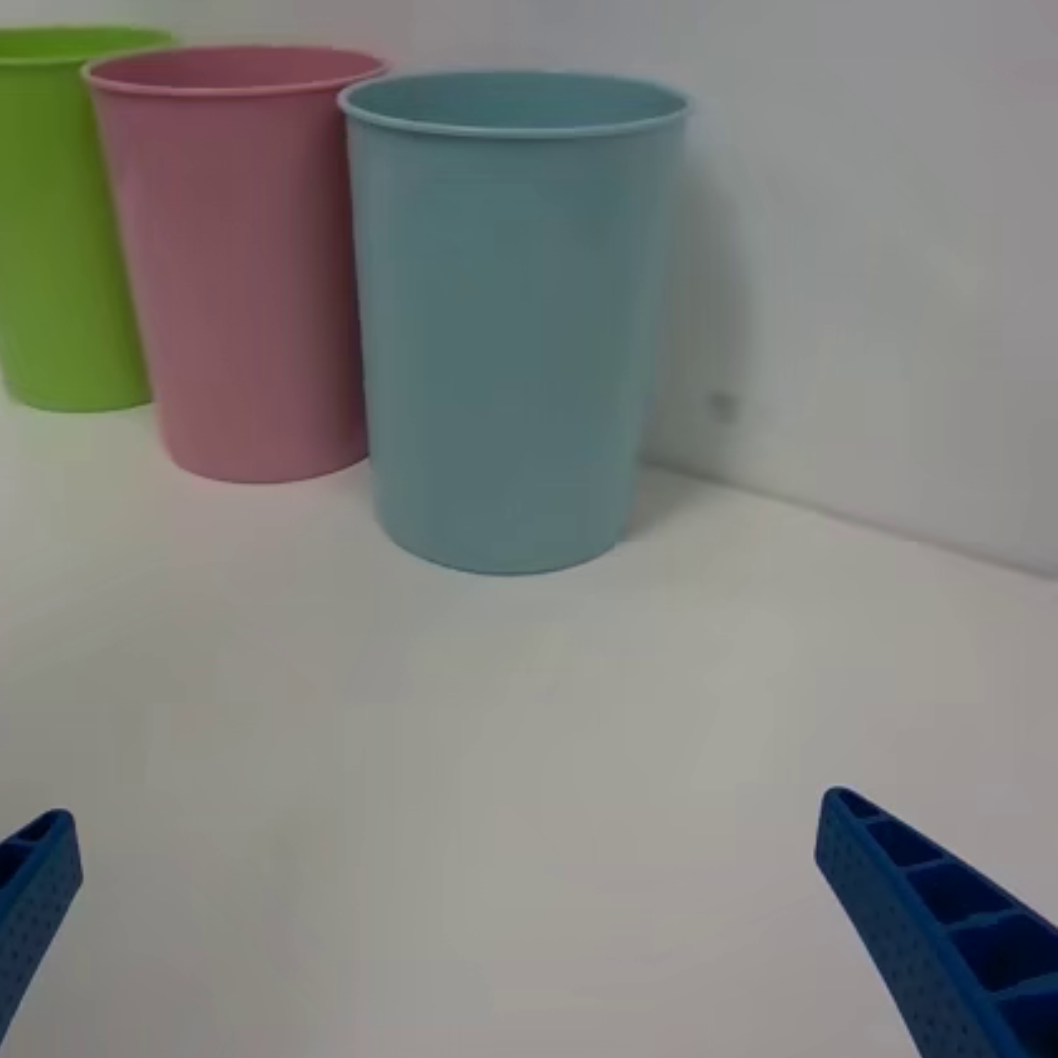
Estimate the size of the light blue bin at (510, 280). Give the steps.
True size ≈ 26.7 cm
Edges: (513, 71), (513, 573)
Size in the image = 573 − 71 = 502 px
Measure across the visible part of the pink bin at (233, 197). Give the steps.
True size ≈ 26.8 cm
Edges: (235, 46), (235, 479)
Size in the image = 479 − 46 = 433 px
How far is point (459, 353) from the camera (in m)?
0.46
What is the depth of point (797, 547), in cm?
54.9
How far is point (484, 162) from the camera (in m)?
0.41
